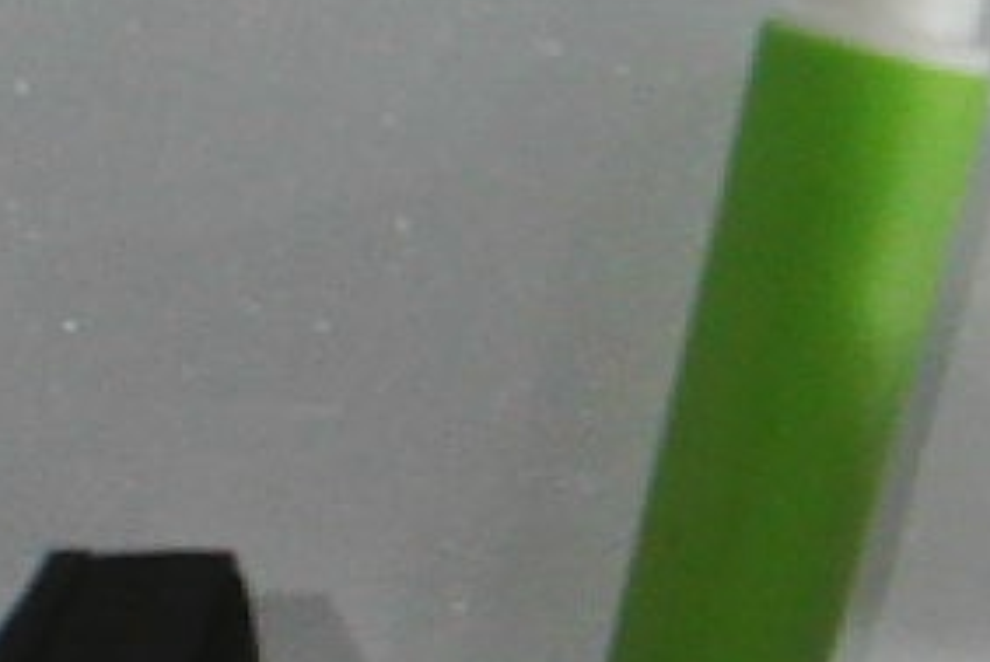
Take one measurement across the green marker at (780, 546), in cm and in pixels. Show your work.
True span ≈ 1.3 cm
Edge pixels: (646, 514), (853, 564)
Span in pixels = √((853 − 646)² + (564 − 514)²) = 213 px
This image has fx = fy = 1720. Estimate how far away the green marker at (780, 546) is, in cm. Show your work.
Depth = focal length × true span ÷ span in pixels = 1720 × 1.3 ÷ 213 = 10.5 cm
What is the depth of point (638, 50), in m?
0.118
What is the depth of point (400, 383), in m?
0.122
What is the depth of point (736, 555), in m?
0.107
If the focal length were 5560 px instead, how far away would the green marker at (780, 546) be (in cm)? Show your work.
Depth = focal length × true span ÷ span in pixels = 5560 × 1.3 ÷ 213 = 33.9 cm
